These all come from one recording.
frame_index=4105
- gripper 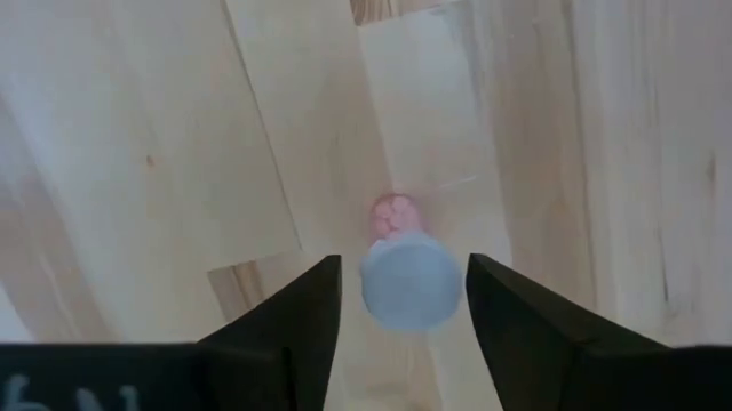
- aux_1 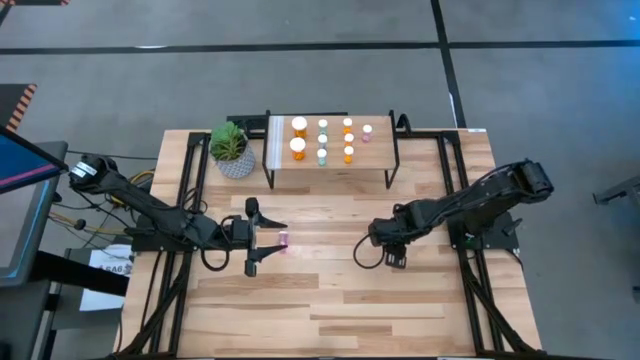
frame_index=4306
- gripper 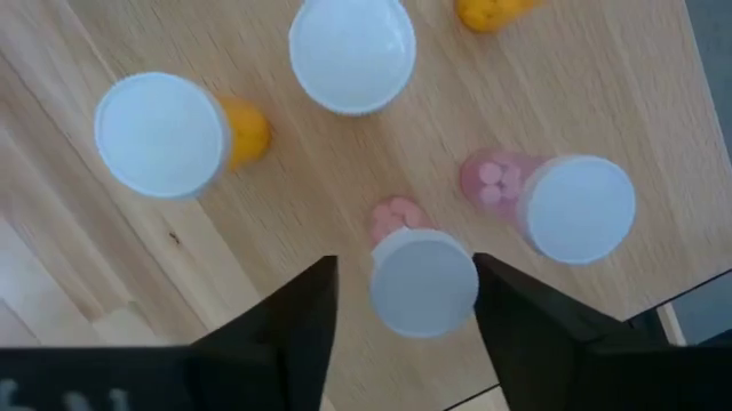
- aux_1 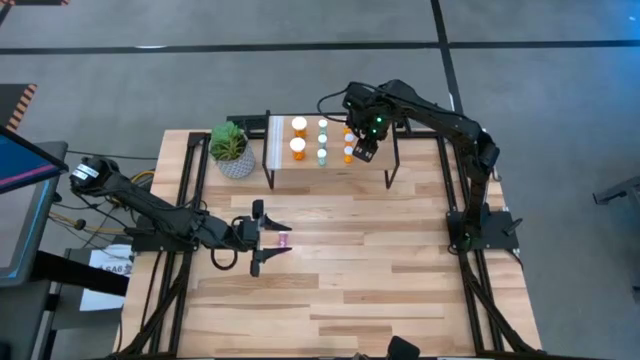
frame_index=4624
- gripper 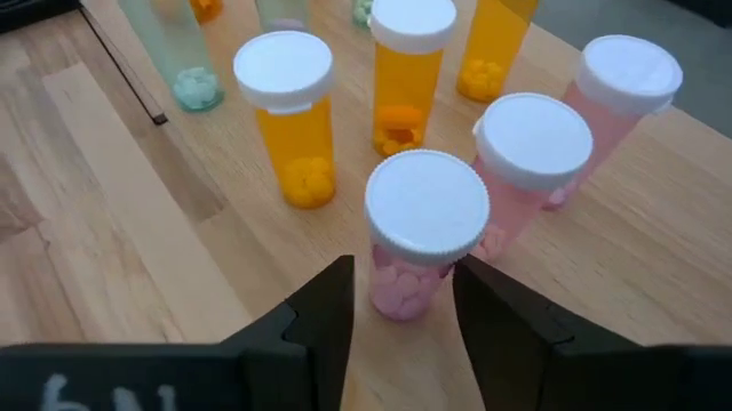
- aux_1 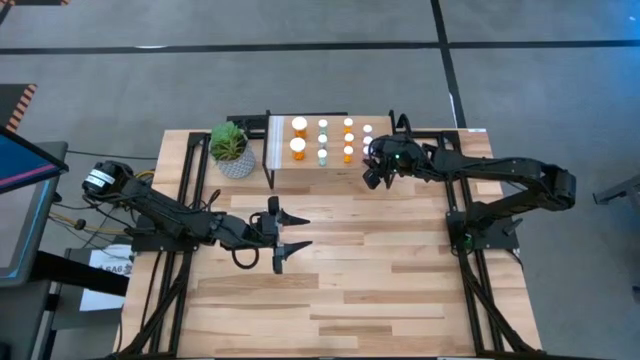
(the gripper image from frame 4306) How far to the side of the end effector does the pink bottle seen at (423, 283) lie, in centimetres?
0.2 centimeters right
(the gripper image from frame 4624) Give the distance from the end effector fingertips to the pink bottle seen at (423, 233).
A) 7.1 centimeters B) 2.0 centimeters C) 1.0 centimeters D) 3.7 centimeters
D) 3.7 centimeters
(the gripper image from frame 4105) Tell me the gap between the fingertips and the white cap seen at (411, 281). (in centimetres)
1.1 centimeters
